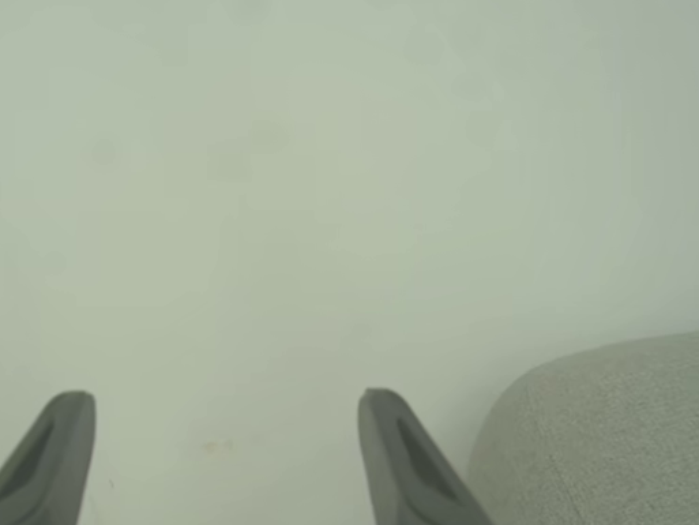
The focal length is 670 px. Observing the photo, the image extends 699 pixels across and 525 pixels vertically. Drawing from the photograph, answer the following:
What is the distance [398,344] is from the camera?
23.51 inches

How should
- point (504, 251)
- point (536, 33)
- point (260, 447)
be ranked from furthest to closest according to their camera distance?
1. point (260, 447)
2. point (504, 251)
3. point (536, 33)

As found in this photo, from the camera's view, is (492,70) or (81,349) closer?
(492,70)

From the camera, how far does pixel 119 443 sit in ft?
2.11

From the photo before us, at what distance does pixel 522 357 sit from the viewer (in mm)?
596

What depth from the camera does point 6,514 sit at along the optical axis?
7.3 cm

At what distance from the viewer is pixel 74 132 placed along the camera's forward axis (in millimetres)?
546

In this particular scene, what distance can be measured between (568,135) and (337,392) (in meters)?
0.28

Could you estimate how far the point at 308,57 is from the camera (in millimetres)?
525

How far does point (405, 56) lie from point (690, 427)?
0.31m

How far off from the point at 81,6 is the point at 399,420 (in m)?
0.51

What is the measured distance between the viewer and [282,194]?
55.7cm

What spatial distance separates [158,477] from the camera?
65.8 centimetres

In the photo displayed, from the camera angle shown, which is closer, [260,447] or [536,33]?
[536,33]

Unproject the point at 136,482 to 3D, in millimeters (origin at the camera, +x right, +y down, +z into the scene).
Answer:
(-224, 230, 661)

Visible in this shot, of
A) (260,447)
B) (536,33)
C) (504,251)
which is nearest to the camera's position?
(536,33)

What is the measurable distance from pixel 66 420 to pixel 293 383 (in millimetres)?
529

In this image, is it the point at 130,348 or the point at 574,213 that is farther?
the point at 130,348

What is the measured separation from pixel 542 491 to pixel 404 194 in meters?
0.26

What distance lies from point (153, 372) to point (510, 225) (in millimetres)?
341

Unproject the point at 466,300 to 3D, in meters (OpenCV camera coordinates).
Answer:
(0.097, 0.034, 0.581)

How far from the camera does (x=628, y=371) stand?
1.508 feet

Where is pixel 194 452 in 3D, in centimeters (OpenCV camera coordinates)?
(-15.6, 19.0, 64.5)
